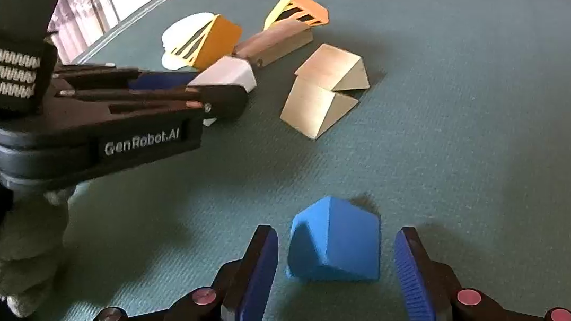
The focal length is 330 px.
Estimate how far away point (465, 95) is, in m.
0.19
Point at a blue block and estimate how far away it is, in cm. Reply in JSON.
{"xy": [334, 243], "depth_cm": 11.8}
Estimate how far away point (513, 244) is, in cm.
12.3
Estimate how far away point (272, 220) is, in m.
0.15
